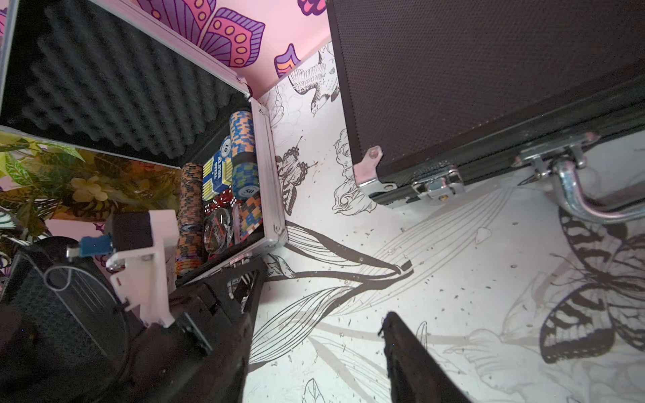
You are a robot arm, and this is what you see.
Could you work out the distance between the spot at pixel (415, 284) and the small silver case @ (268, 174)? Tell me briefly. Roughly 19.4 cm in a straight line.
need distance the spot at pixel (303, 336) to the spot at pixel (486, 96)
Tell me briefly. I'd say 22.5 cm.
Find which of the small silver case @ (268, 174) and the spot at pixel (415, 284) lies farther from the camera. Tell me briefly. The small silver case @ (268, 174) is the farther one.
Less than 10 cm from the camera: is that where the spot at pixel (131, 85) is? (yes/no) No
distance from camera to the spot at pixel (486, 96)? Tell me briefly. Around 11.6 cm.
Of the spot at pixel (95, 286) and the spot at pixel (490, 351), which sits deeper in the scene? Tell me briefly. The spot at pixel (95, 286) is the more distant one.
Estimate how far from the lens the spot at pixel (303, 336) is. Tell me briefly. It's about 21.9 cm away.
